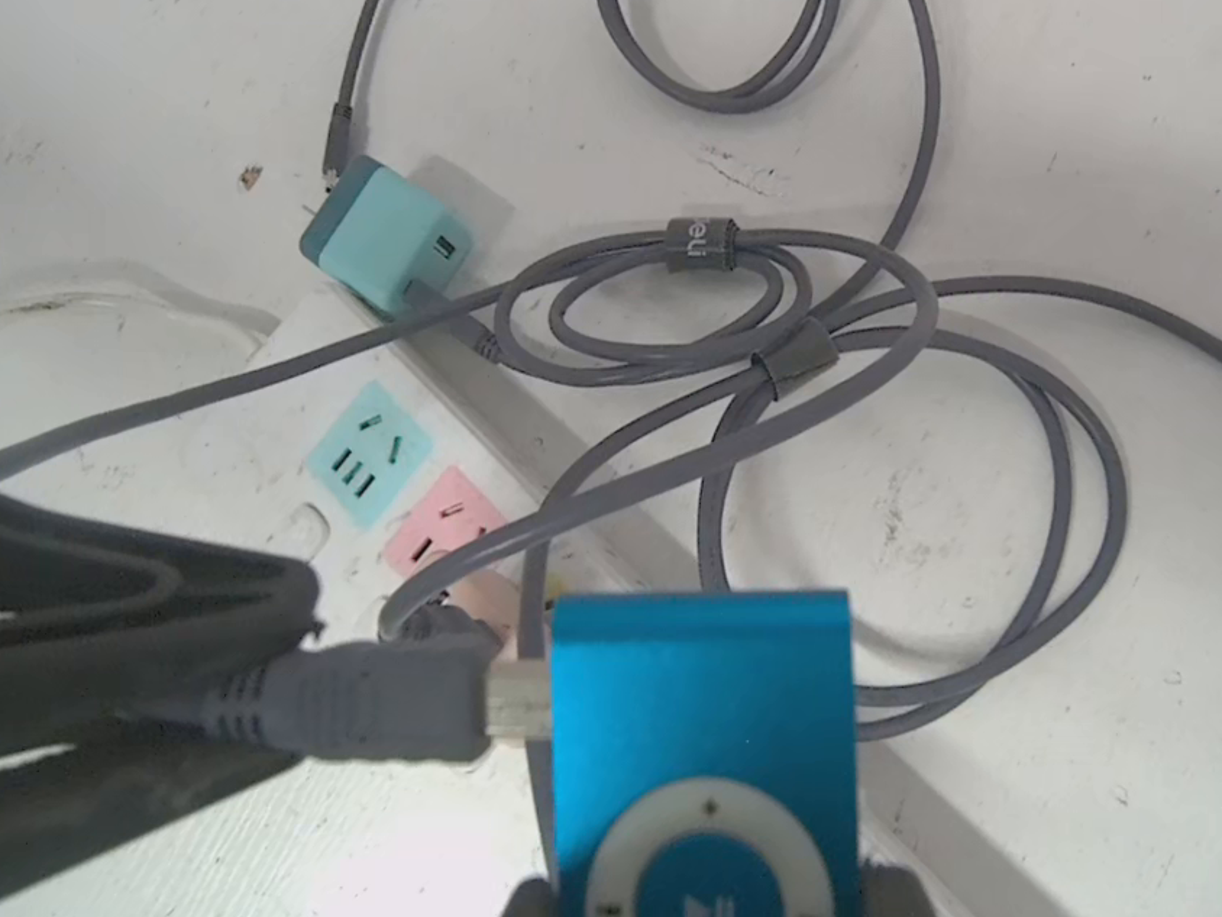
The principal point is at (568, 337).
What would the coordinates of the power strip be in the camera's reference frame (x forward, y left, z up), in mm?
315, 98, -18
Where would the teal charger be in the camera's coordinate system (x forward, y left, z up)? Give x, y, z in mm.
334, 86, 43
